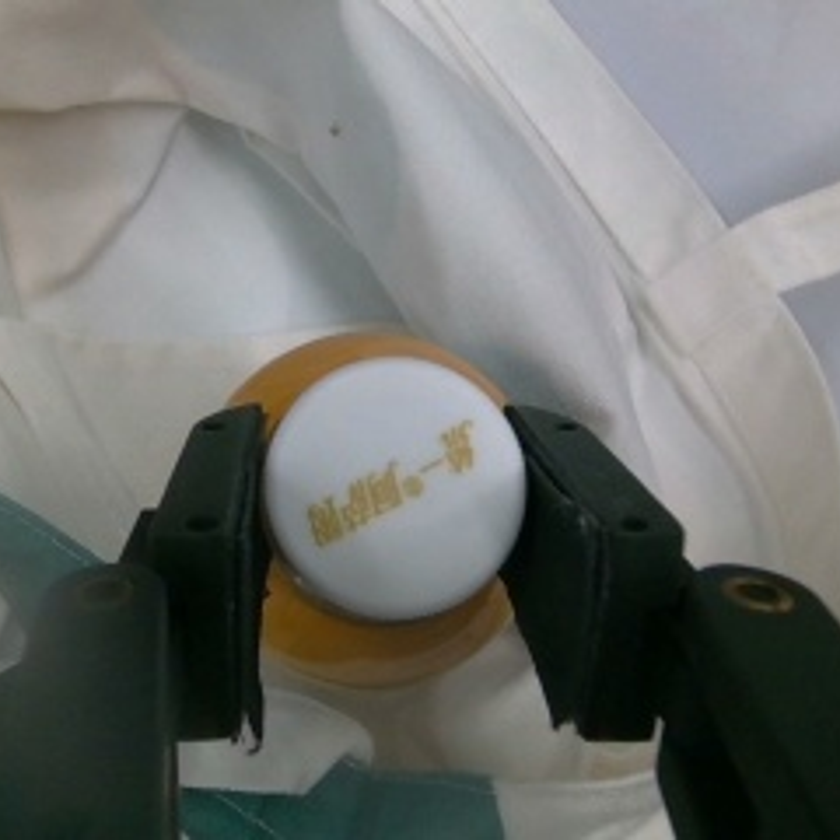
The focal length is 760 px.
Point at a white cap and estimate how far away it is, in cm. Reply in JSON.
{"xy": [393, 474], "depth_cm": 8.9}
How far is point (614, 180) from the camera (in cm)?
23.0
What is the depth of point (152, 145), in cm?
25.0
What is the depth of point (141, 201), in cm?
25.6
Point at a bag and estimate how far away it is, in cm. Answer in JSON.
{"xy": [99, 194], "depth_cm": 24.9}
